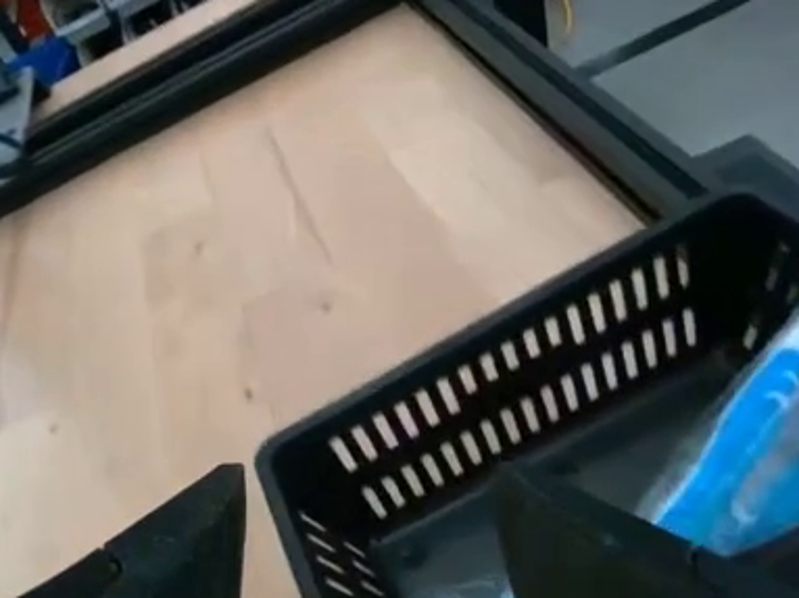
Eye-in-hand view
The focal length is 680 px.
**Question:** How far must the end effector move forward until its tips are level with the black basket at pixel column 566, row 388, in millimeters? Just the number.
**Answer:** 95

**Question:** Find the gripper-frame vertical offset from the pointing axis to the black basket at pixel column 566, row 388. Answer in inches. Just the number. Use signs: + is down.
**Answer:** +0.8

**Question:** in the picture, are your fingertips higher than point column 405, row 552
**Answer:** yes

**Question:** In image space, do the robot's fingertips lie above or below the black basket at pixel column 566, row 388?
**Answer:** below

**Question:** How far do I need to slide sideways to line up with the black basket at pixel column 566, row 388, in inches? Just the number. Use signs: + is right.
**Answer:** +2.7

